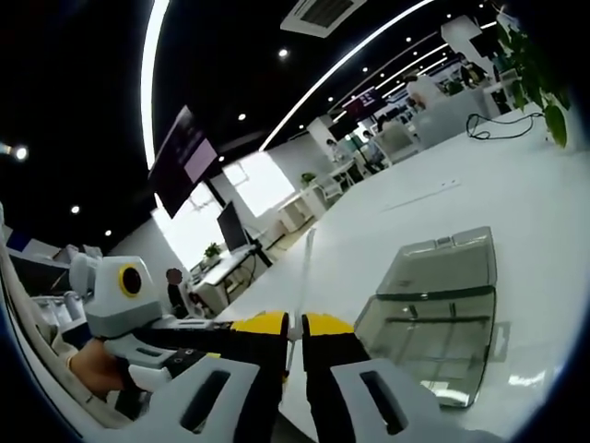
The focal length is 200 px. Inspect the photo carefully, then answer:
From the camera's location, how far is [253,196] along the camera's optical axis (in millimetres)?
5301

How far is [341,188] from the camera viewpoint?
356.3cm

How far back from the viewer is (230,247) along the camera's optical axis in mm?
1078

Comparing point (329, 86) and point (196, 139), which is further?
point (329, 86)

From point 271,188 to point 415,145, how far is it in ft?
14.438

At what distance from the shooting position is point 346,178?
12.027 ft

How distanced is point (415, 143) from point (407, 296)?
200.3 cm

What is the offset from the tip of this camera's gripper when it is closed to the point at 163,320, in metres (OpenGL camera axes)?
(-0.131, -0.029, -0.014)

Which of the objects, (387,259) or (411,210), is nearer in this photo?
(387,259)

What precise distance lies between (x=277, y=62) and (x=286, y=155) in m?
3.148

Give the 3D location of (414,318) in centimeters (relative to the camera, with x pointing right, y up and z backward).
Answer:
(14.8, -11.6, -19.0)

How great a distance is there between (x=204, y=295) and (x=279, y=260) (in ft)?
6.789

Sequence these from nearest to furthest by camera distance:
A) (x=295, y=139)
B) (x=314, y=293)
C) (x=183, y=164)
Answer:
(x=314, y=293), (x=183, y=164), (x=295, y=139)

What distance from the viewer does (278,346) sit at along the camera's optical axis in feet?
0.232

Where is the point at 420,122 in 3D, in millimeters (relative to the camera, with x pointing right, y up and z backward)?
(693, 574, -805)

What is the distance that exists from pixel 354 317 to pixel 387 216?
34.3cm

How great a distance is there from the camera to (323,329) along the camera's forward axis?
8.3 centimetres

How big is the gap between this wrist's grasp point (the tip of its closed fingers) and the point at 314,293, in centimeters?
31.0

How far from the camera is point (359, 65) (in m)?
3.558

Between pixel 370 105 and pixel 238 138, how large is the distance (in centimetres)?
351.0

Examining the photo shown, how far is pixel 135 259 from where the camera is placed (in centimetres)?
12.7

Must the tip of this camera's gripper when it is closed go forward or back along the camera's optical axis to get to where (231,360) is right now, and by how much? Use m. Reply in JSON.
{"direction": "back", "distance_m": 0.070}

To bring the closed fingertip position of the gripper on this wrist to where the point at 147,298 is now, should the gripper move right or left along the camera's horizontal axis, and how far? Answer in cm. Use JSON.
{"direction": "left", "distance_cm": 13.5}

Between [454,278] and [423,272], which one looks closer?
[454,278]

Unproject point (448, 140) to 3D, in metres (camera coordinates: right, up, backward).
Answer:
(0.777, 0.433, -0.694)

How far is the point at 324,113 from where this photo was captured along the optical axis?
543.7cm

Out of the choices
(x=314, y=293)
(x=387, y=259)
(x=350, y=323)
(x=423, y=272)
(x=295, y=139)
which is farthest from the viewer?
(x=295, y=139)
